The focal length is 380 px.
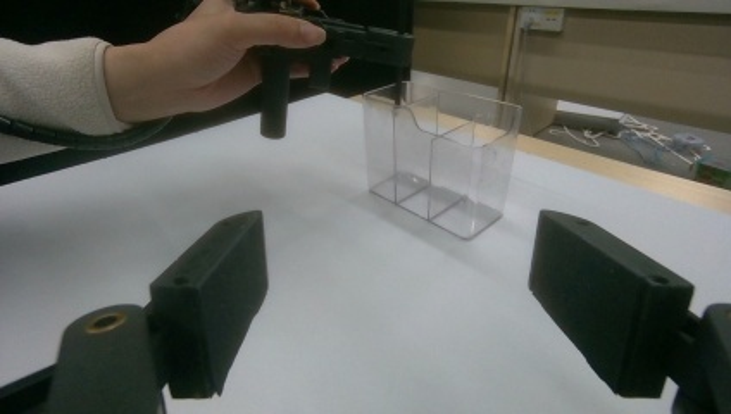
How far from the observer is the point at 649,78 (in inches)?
52.06

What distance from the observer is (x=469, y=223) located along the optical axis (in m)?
0.306

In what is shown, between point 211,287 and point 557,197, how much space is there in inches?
14.66

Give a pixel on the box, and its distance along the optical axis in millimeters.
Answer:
(443, 156), 293 millimeters

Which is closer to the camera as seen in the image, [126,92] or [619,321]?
[619,321]

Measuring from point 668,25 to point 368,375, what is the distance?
1.574 metres

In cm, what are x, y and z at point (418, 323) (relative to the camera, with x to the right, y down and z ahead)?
(3.6, 7.7, 24.9)

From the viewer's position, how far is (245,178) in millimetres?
427

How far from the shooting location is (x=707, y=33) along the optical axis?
3.832 feet

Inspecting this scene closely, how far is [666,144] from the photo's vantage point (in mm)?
1905

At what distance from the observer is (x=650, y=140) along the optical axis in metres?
1.939

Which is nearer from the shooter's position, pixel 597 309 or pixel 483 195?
pixel 597 309

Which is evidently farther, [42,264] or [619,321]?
[42,264]

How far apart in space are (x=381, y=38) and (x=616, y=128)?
2.273 m

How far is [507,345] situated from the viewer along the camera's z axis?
230 millimetres

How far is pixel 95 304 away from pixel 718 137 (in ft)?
8.109

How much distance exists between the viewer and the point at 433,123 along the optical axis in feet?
1.173

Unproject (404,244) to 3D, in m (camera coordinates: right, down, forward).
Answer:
(0.034, 0.031, 0.318)
